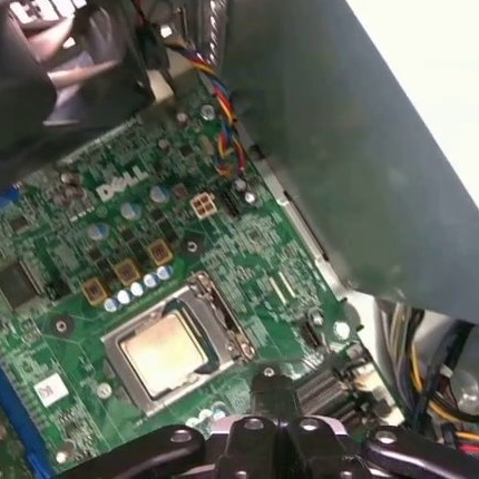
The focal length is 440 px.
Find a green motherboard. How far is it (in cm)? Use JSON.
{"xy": [143, 279], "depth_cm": 22.0}
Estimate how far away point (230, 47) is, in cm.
18.9
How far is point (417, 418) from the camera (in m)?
0.215
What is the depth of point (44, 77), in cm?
12.7
